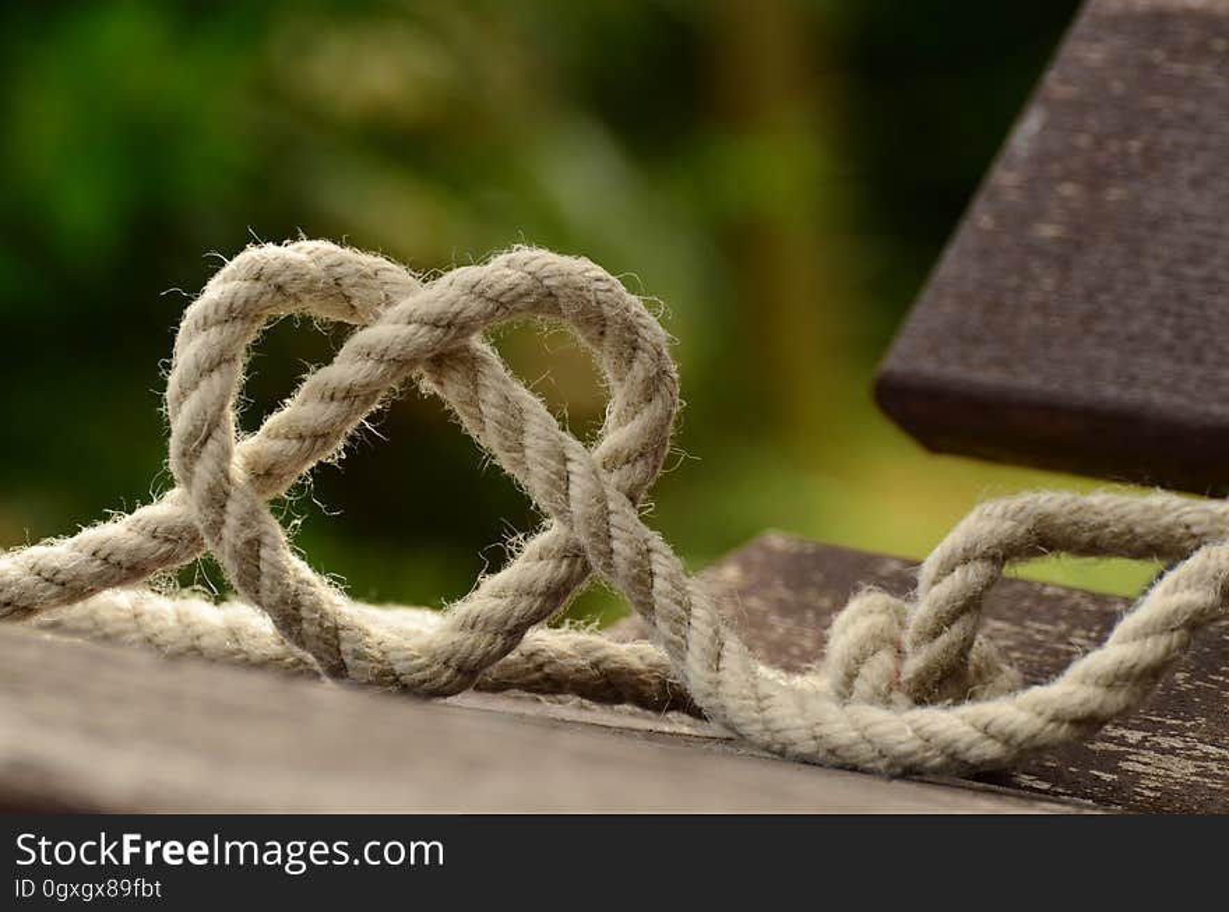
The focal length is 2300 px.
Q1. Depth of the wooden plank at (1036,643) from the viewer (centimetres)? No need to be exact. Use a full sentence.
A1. The camera is separated from the wooden plank at (1036,643) by 47 centimeters.

